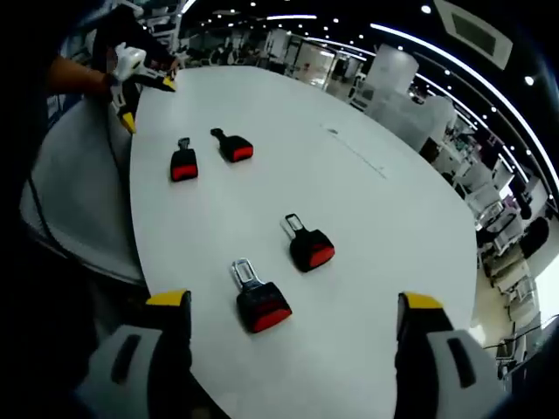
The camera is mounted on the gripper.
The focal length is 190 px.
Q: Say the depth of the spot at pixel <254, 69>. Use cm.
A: 136.9 cm.
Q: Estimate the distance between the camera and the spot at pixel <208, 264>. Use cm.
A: 21.0 cm.
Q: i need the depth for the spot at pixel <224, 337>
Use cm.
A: 16.0 cm.
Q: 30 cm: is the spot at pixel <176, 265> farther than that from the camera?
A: No.
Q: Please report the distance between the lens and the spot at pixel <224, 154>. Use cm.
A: 35.3 cm.
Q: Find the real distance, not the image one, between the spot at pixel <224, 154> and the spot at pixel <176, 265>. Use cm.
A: 24.4 cm.
